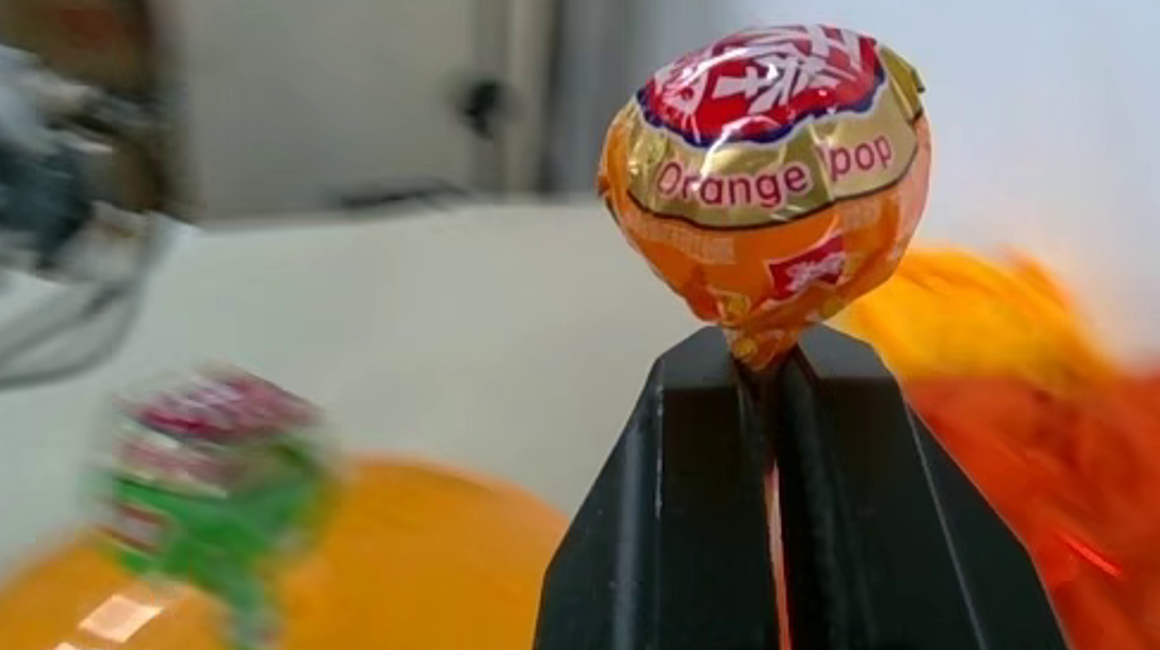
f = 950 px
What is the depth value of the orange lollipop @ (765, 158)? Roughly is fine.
The depth of the orange lollipop @ (765, 158) is 7 cm.

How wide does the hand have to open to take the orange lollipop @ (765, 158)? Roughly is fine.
The real width of the orange lollipop @ (765, 158) is roughly 3 cm.

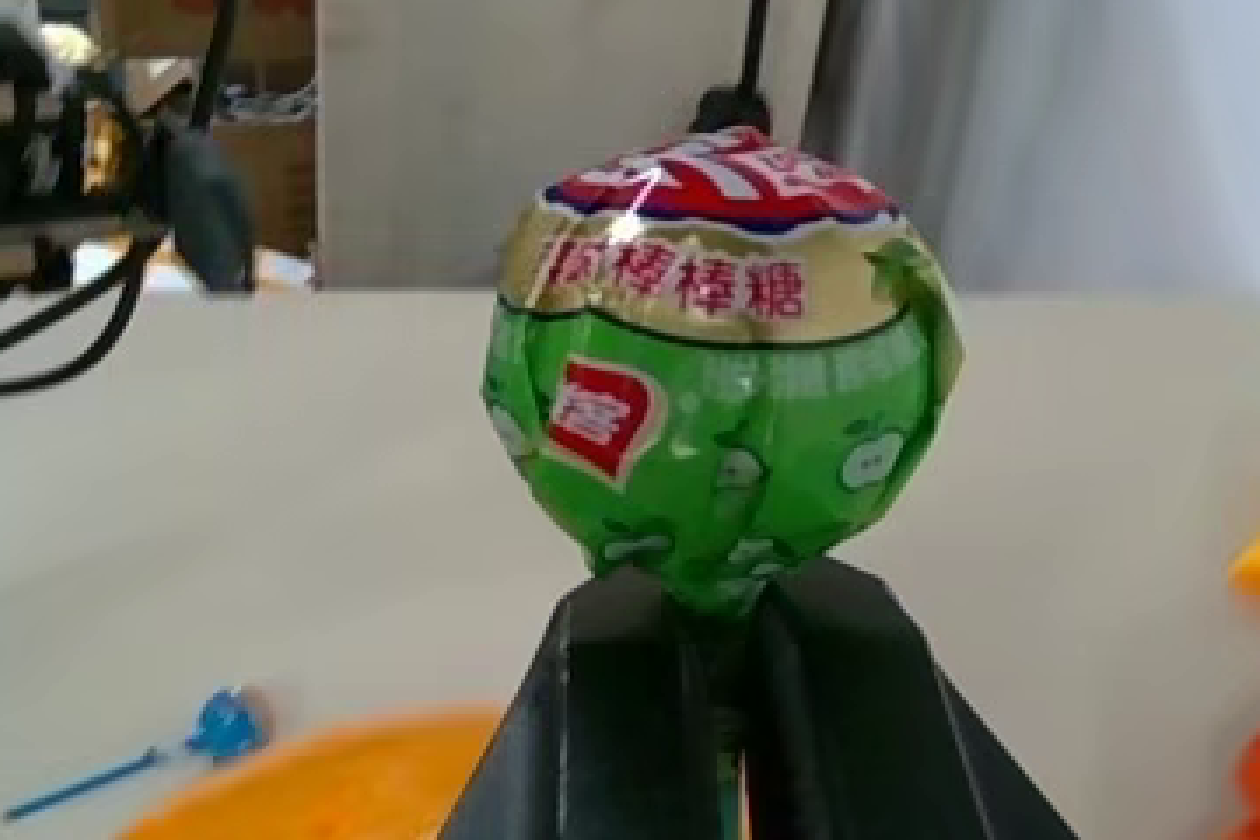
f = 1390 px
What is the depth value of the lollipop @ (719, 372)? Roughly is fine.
The depth of the lollipop @ (719, 372) is 8 cm.

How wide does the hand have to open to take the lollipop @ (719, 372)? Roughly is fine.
The real width of the lollipop @ (719, 372) is roughly 3 cm.

